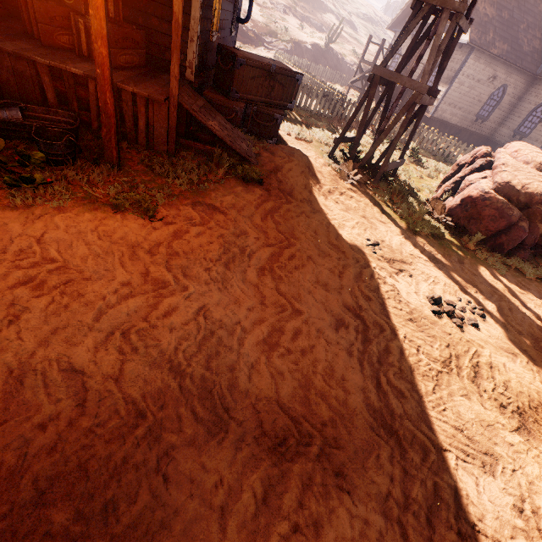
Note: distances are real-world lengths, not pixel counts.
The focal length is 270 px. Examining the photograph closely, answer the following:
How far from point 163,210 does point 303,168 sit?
11.7 feet

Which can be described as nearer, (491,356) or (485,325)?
(491,356)

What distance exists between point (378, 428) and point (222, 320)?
6.18 ft

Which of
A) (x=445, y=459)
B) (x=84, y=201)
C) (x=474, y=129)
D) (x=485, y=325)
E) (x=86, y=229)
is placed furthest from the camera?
(x=474, y=129)

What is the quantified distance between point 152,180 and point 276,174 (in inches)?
98.2

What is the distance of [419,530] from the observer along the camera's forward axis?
2094 mm

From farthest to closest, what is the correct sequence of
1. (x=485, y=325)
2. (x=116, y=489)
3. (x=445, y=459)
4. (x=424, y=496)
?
(x=485, y=325)
(x=445, y=459)
(x=424, y=496)
(x=116, y=489)

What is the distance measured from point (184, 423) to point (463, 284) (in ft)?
17.5

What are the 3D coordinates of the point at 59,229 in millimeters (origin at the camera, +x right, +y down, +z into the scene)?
(-2511, -488, 3221)

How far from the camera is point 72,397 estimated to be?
2.08m

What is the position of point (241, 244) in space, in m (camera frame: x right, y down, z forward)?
(-0.43, -0.39, 4.00)

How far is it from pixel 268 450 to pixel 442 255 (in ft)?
17.8

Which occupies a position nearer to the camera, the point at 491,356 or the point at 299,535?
the point at 299,535

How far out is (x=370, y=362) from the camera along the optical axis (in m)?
3.14

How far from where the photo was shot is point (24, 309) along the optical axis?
244 cm

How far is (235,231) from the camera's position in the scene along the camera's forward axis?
422 centimetres

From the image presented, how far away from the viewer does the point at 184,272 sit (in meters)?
3.32

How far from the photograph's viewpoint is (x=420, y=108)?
7477 millimetres

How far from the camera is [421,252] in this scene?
18.2 ft

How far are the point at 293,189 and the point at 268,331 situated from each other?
12.0 ft

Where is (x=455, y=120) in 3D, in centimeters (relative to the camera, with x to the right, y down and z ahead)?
(1337, -1091, 1967)

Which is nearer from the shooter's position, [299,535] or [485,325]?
[299,535]

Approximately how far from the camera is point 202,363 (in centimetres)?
256
